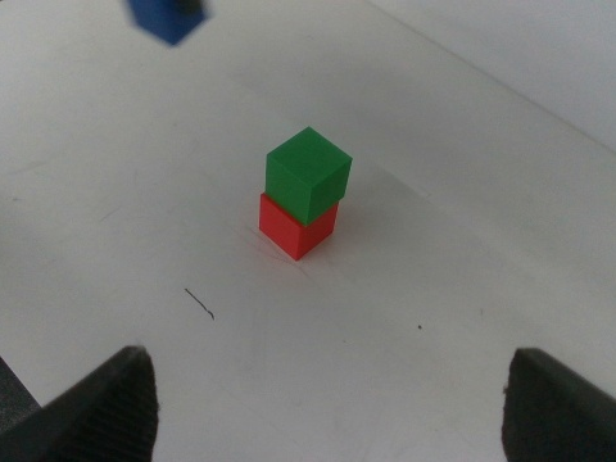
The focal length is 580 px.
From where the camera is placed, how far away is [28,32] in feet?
2.207

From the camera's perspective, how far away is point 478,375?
472mm

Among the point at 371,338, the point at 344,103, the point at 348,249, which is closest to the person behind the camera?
the point at 371,338

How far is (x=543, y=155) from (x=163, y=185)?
0.406 m

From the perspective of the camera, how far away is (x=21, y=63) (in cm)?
63.8

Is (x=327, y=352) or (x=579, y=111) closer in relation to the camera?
(x=327, y=352)

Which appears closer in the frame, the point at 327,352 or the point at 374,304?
the point at 327,352

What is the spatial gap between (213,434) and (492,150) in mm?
417

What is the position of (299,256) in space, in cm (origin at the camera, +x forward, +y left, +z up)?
(51.8, 0.7, -2.2)

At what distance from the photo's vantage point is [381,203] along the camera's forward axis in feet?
1.878

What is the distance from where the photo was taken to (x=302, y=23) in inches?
29.19

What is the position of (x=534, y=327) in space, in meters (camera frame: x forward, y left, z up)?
(0.506, -0.195, -0.083)

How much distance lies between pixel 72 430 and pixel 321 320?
41.1 cm

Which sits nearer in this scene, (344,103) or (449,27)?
(344,103)

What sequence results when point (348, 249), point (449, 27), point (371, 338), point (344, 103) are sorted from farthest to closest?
point (449, 27), point (344, 103), point (348, 249), point (371, 338)

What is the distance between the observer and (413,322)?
0.495 meters

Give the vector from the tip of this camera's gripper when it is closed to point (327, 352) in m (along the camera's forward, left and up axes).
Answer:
(0.350, -0.012, -0.065)

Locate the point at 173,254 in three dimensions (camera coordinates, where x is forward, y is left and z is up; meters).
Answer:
(0.509, 0.118, -0.021)

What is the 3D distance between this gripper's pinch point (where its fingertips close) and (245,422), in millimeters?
330

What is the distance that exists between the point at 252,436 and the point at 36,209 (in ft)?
0.934

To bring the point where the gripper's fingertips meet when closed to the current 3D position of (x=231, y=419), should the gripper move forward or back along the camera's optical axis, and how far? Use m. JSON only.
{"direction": "forward", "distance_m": 0.309}

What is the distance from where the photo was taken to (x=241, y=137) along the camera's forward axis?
605 mm

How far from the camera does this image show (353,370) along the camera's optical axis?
462mm

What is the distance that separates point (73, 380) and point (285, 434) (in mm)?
163

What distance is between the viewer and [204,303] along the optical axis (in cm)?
48.3

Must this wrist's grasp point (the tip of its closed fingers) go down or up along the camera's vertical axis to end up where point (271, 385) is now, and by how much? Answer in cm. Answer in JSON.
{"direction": "down", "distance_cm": 8.7}

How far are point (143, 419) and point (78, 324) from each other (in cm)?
38.5
